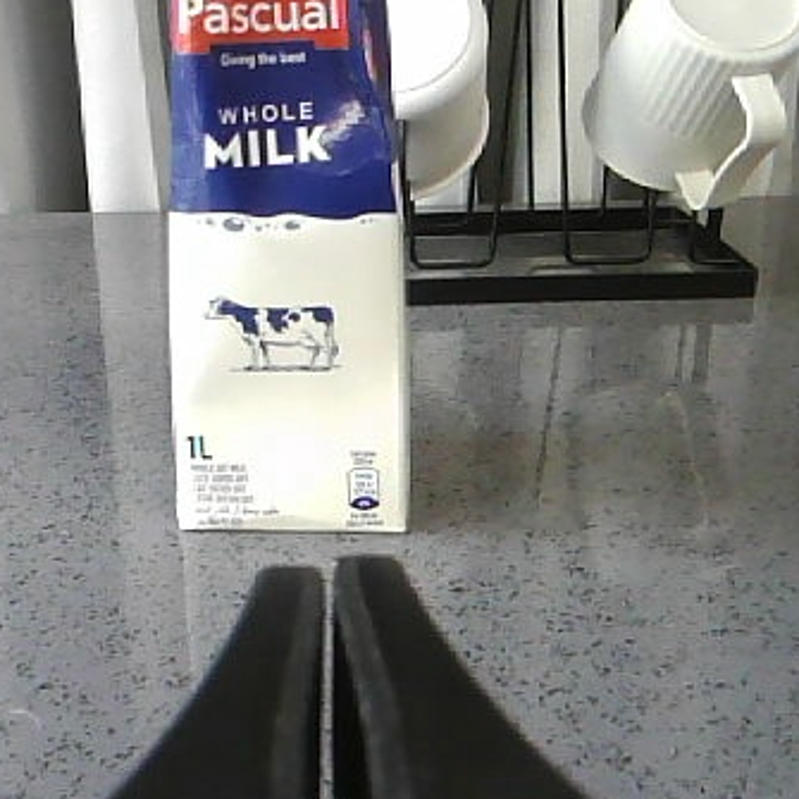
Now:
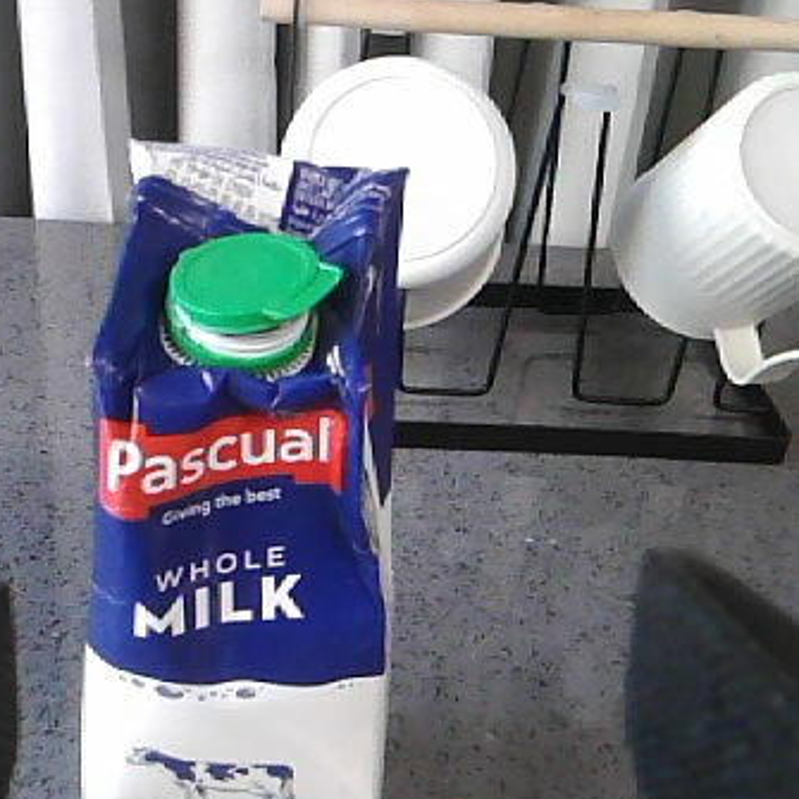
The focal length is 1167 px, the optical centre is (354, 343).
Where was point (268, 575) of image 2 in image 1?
[301, 126]
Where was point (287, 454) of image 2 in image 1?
[308, 23]
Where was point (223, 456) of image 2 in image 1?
[261, 19]
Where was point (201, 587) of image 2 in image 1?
[252, 130]
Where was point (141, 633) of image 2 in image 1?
[211, 164]
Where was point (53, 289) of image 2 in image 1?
[112, 245]
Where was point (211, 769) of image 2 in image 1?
[270, 316]
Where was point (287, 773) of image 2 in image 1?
[329, 318]
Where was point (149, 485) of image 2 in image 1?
[209, 26]
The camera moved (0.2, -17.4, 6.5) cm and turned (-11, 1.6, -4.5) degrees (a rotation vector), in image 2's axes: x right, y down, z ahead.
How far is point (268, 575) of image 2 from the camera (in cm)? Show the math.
Match in image 1: (301, 126)
Lens distortion: small
With the camera's turn undone = (301, 126) rotated by (11, -1.6, 4.5) degrees = (292, -123)
Shift in y = -123 - 575 = -698 px
Pixels from centre = -123 - 343 = -466 px
Depth = (focal length * move down - pixels from centre * move ahead) / shift = (1167 * (-17.4) - (-466) * 6.5) / (-698) = (-20305.8 - (-3029)) / (-698) = -17276.8 / (-698) = 24.8 cm
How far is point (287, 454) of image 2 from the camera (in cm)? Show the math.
Match in image 1: (308, 23)
Lens distortion: small
With the camera's turn undone = (308, 23) rotated by (11, -1.6, 4.5) degrees = (307, -239)
Shift in y = -239 - 454 = -693 px
Pixels from centre = -239 - 343 = -582 px
Depth = (focal length * move down - pixels from centre * move ahead) / shift = (1167 * (-17.4) - (-582) * 6.5) / (-693) = (-20305.8 - (-3783)) / (-693) = -16522.8 / (-693) = 23.8 cm
